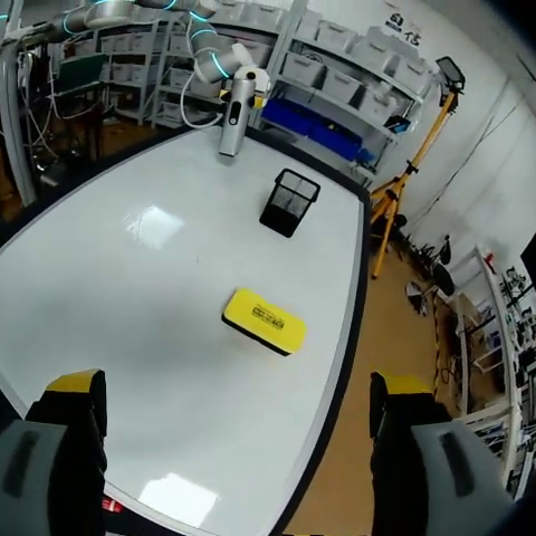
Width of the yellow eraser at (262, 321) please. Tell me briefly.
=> Close to 2.0 inches.
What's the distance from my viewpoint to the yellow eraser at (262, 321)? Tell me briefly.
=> About 11.8 inches.
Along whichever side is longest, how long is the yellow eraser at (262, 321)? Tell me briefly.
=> It's about 4.3 inches long.
